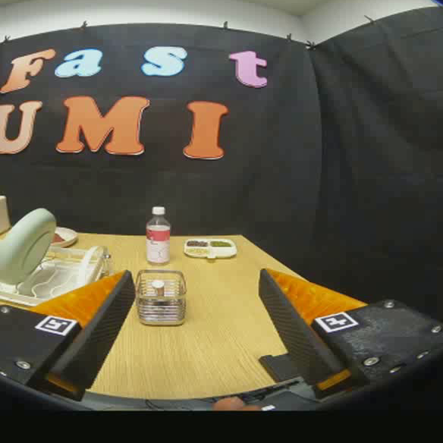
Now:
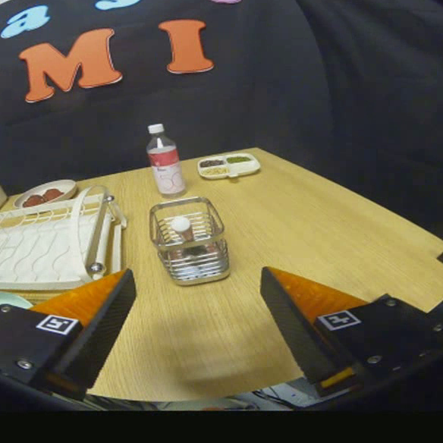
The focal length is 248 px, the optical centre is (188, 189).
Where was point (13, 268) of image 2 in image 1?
[6, 285]
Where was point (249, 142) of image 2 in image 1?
[234, 230]
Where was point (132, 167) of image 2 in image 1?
[128, 233]
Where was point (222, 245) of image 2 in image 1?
[184, 302]
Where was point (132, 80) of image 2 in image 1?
[151, 155]
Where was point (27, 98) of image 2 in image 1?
[58, 147]
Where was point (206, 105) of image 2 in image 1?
[206, 191]
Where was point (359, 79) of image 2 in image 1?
[347, 180]
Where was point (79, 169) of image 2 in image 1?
[82, 223]
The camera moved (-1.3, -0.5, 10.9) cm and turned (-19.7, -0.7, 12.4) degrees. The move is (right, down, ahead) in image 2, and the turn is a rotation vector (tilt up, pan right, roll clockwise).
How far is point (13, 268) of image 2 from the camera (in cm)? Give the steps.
Same point in image 1: (6, 285)
Lens distortion: too large to triangulate
Depth by eye ≈ 32.3 cm
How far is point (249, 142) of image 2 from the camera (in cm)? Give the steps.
Same point in image 1: (234, 230)
Lens distortion: too large to triangulate
Depth by eye ≈ 81.4 cm
